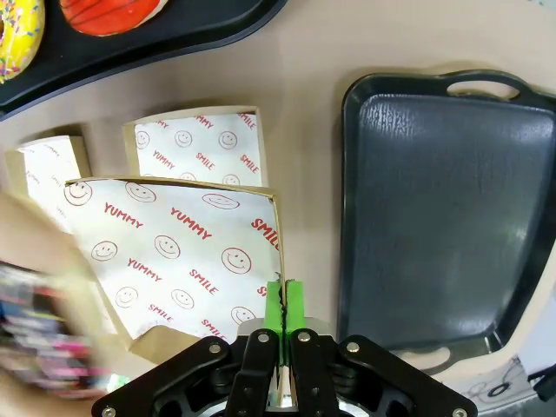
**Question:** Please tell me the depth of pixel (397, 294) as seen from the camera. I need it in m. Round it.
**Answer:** 0.36

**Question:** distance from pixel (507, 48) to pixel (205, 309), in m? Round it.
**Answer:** 0.35

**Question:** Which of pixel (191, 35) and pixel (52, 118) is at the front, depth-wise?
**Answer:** pixel (191, 35)

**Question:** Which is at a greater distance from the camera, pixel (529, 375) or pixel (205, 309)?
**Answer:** pixel (529, 375)

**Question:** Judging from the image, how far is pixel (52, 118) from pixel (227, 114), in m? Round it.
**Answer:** 0.21

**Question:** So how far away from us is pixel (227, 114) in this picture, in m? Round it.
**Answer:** 0.28

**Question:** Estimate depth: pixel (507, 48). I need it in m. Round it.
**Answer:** 0.22

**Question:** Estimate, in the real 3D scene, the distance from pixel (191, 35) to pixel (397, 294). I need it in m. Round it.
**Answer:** 0.36

